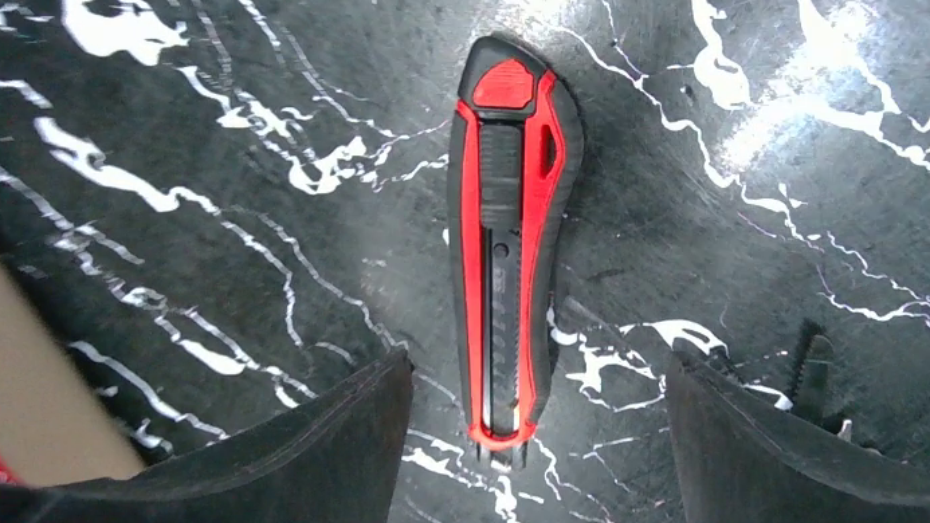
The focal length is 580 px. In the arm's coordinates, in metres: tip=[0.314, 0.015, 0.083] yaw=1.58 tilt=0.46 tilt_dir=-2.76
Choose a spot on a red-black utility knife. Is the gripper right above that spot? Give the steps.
Red-black utility knife: at (511, 244)
Going straight down, the gripper lands at: (568, 267)
Error right in the picture ≈ -0.017 m
Error up in the picture ≈ 0.014 m
Picture right, in the arm's axes = (cos(yaw), sin(yaw)) = (cos(1.58), sin(1.58)) = (-0.009, 1.000)
Picture up, in the arm's axes = (-sin(yaw), cos(yaw)) = (-1.000, -0.009)
Move = error right · picture right + error up · picture up = -0.017 · (-0.009, 1.000) + 0.014 · (-1.000, -0.009) = (-0.014, -0.017) m
Goal = tip + move = (0.314, 0.015) + (-0.014, -0.017) = (0.300, -0.002) m
Distance to move = √((-0.014)² + (-0.017)²) = 0.022 m
Lined up (within 0.02 m)? 0.022 ≥ 0.02, so no
